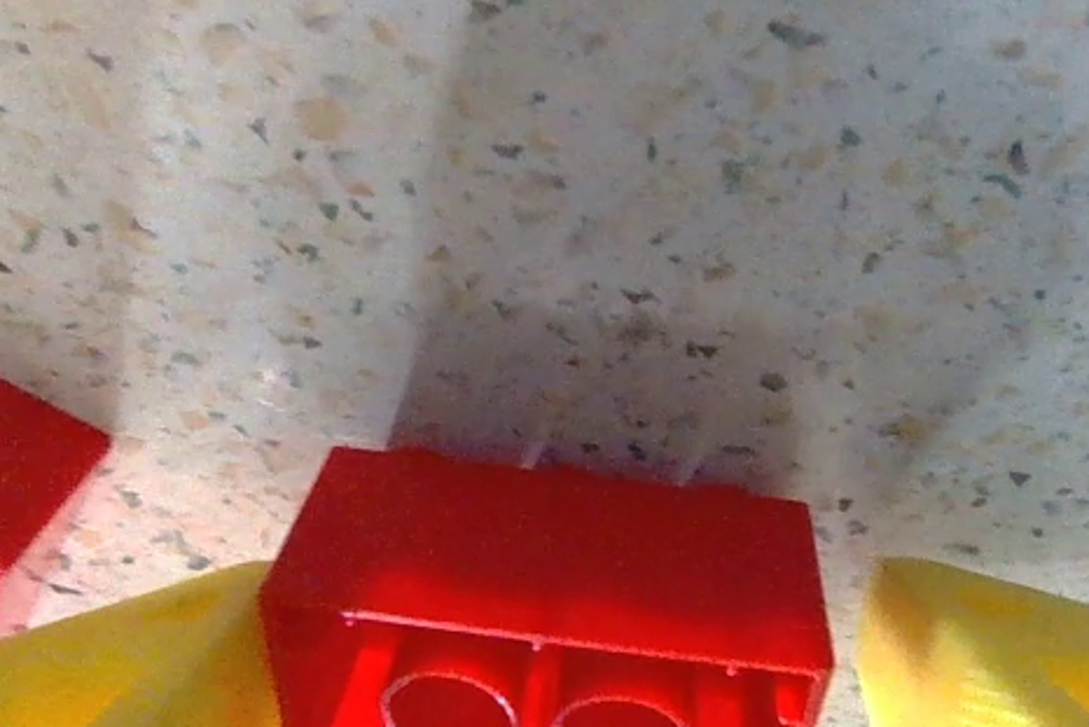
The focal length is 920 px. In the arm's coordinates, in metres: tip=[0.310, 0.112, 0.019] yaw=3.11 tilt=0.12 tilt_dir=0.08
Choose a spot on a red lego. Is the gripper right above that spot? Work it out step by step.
Red lego: at (643, 702)
Going straight down, the gripper lands at: (580, 606)
Offset right in the image ≈ 0.007 m
Offset up in the image ≈ -0.001 m
Image right, in the arm's axes = (cos(yaw), sin(yaw)) = (cos(3.11), sin(3.11)) = (-1.000, 0.032)
Image up, in the arm's axes = (-sin(yaw), cos(yaw)) = (-0.032, -1.000)
Move = offset right · image right + offset up · image up = 0.007 · (-1.000, 0.032) + (-0.001) · (-0.032, -1.000) = (-0.007, 0.001) m
Target = tip + move = (0.310, 0.112) + (-0.007, 0.001) = (0.303, 0.113) m
Distance to move = √((-0.007)² + 0.001²) = 0.007 m
Lined up (within 0.02 m)? 0.007 < 0.02, so yes
